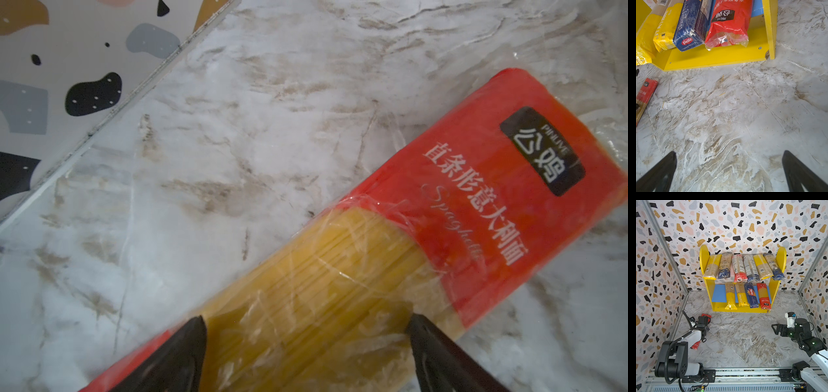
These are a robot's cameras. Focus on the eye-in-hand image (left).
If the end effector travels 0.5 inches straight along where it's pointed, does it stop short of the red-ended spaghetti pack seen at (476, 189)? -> yes
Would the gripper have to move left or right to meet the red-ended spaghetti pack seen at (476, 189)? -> right
